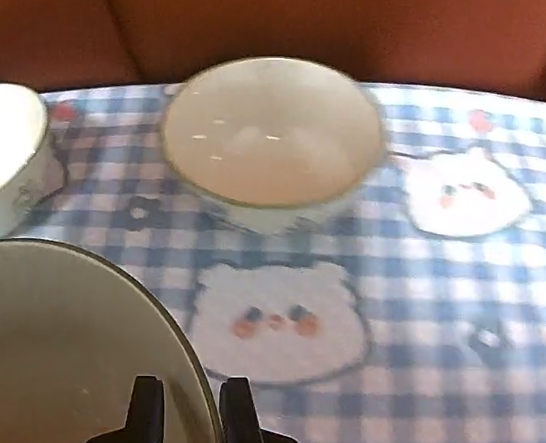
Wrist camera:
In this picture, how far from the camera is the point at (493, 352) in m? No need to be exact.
0.27m

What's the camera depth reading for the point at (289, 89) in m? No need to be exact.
0.32m

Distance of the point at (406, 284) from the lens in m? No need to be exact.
0.30m

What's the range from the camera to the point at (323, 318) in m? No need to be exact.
0.29m

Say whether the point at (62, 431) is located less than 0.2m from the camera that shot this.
yes

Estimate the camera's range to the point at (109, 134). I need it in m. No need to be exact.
0.37m

